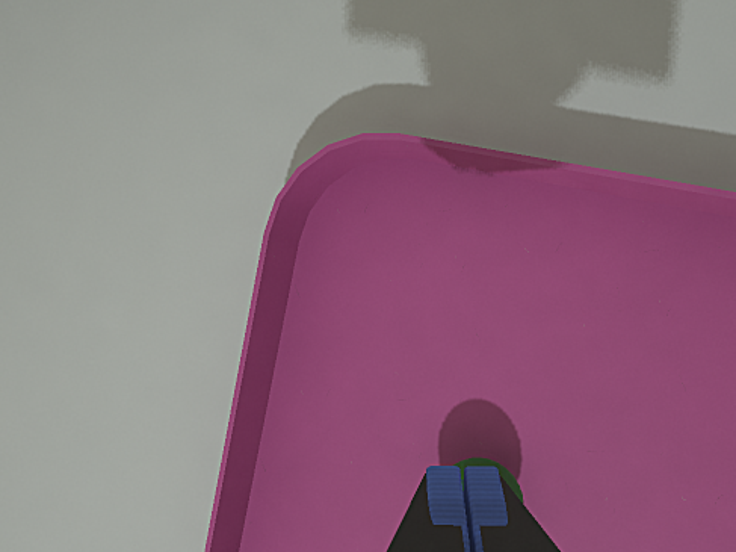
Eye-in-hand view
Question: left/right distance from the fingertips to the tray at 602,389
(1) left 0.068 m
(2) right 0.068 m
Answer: 2

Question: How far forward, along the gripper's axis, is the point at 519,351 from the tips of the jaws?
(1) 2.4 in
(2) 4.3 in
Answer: 2

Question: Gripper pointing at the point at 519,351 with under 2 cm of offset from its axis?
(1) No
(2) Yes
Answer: 1

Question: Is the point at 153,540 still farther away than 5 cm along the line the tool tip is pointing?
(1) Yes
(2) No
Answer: 1

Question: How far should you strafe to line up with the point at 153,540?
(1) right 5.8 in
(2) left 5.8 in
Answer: 2

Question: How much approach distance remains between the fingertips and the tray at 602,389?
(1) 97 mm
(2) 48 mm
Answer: 1

